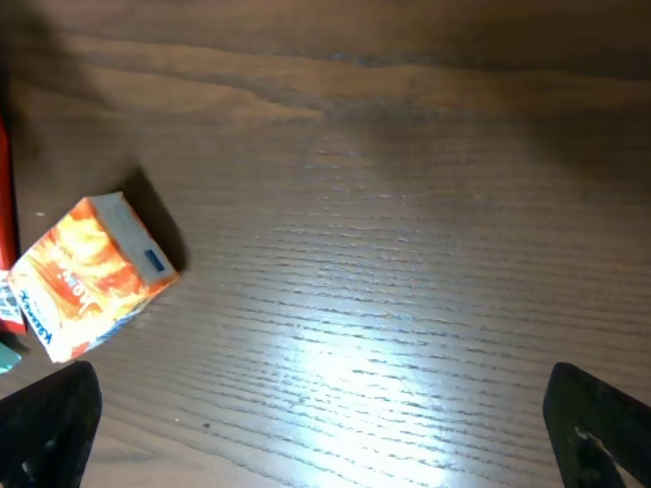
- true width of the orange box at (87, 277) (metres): 0.073
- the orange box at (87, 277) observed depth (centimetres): 19.4
